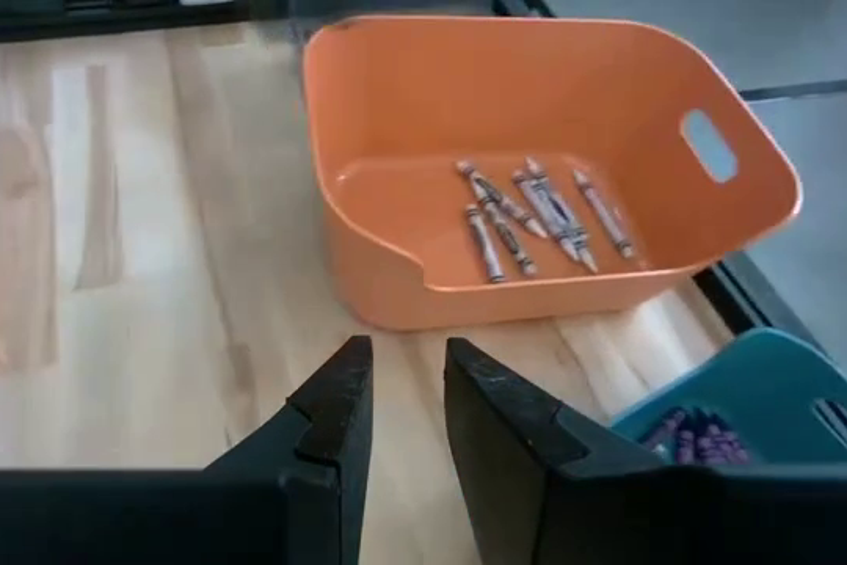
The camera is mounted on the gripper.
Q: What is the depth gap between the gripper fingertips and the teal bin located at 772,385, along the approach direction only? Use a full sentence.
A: The approach-axis offset between the TCP and the teal bin located at 772,385 is 15.5 centimetres.
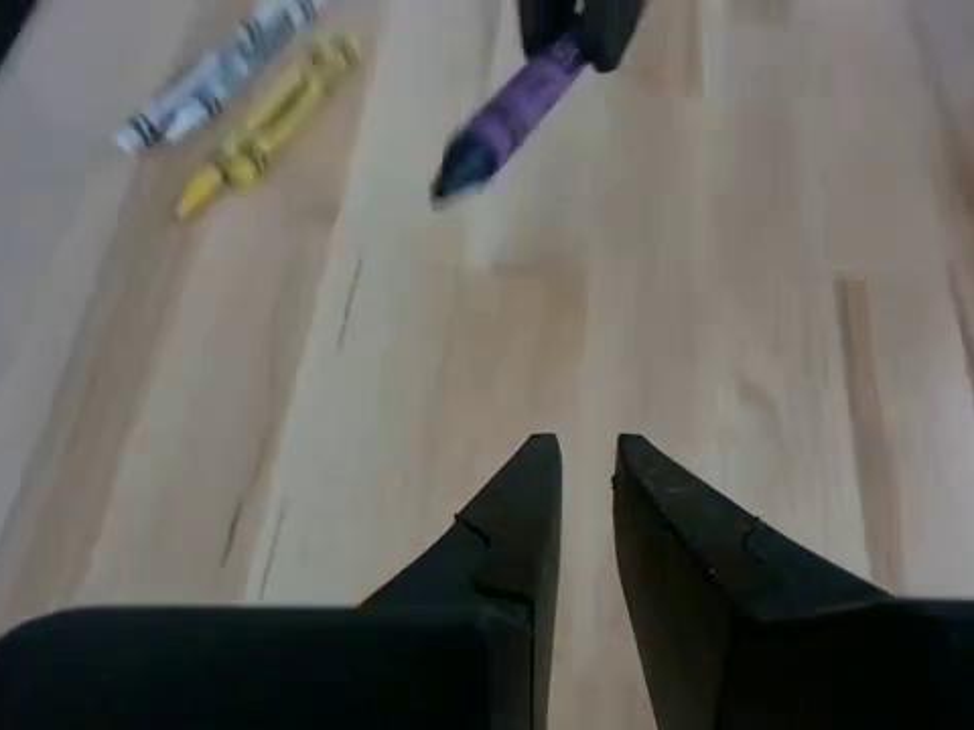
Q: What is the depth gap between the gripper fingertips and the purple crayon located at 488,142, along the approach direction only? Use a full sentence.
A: The approach-axis offset between the TCP and the purple crayon located at 488,142 is 1.0 centimetres.
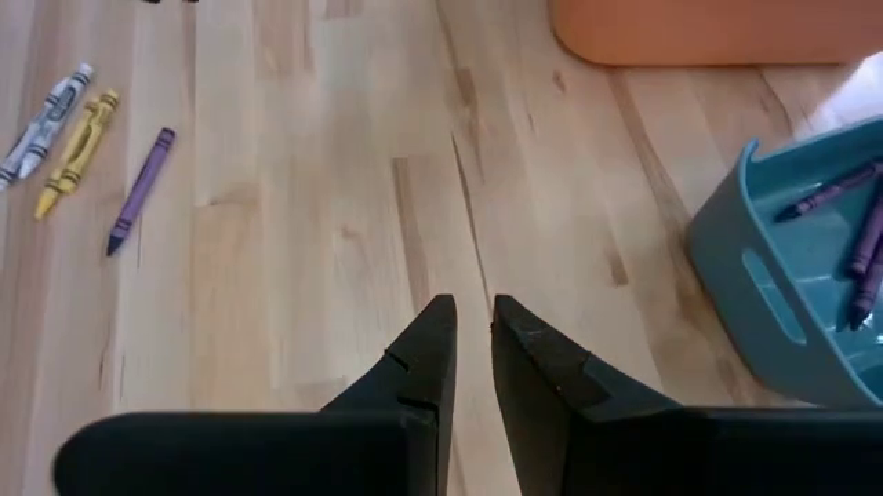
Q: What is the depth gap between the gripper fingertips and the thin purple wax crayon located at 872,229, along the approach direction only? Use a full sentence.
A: The approach-axis offset between the TCP and the thin purple wax crayon located at 872,229 is 16.3 centimetres.
